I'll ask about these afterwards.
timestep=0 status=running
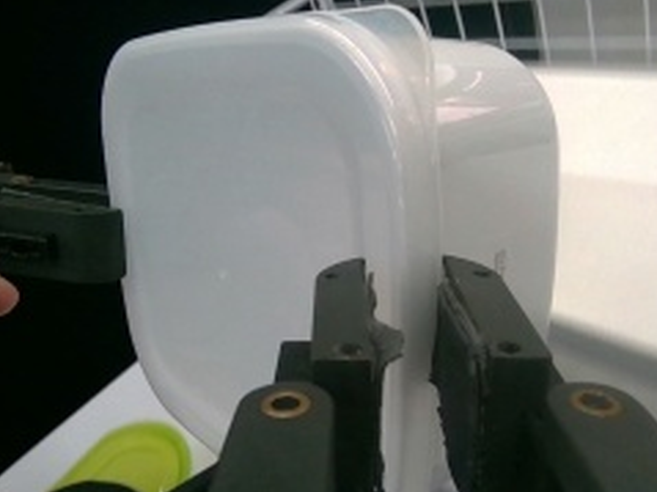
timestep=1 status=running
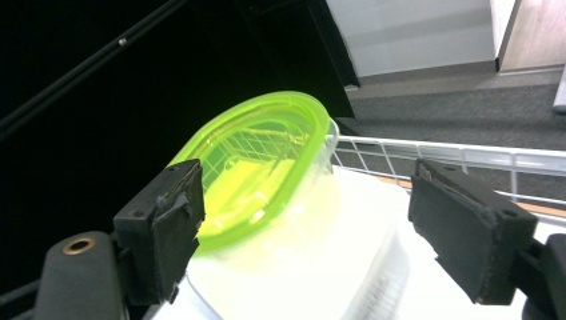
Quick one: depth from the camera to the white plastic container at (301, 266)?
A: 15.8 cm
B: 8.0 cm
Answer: A
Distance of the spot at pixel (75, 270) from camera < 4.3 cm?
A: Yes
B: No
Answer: B
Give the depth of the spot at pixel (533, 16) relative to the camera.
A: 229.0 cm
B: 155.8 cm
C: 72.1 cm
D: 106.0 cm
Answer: B
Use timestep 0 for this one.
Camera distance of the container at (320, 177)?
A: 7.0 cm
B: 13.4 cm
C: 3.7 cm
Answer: B
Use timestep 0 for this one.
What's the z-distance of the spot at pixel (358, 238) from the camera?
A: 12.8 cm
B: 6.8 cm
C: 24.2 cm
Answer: A
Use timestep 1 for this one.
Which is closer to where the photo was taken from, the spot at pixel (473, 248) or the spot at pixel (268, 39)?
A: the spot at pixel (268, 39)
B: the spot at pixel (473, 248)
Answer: B
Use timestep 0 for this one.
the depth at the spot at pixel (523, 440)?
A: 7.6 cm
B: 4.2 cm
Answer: A
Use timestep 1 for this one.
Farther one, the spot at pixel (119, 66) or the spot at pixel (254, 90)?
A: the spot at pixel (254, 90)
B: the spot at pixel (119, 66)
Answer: A
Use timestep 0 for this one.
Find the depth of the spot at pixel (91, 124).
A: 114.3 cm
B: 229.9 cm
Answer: A
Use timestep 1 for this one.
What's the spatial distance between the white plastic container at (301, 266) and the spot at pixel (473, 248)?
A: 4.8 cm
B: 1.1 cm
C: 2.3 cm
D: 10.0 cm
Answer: D
